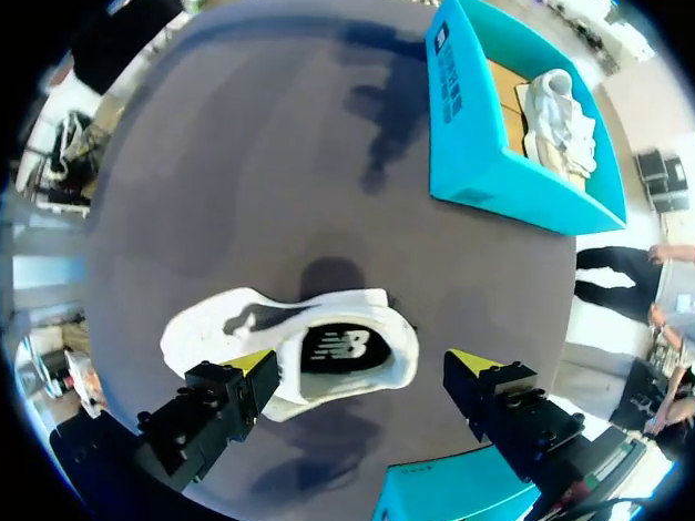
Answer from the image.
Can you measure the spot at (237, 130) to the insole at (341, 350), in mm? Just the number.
309

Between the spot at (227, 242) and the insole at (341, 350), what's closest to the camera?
insole at (341, 350)

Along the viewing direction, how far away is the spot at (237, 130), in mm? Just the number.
259

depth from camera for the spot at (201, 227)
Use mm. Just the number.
255

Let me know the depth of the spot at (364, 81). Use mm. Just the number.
269

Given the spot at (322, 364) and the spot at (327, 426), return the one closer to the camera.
spot at (322, 364)

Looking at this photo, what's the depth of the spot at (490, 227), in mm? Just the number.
273

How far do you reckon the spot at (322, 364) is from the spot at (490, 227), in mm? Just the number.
272

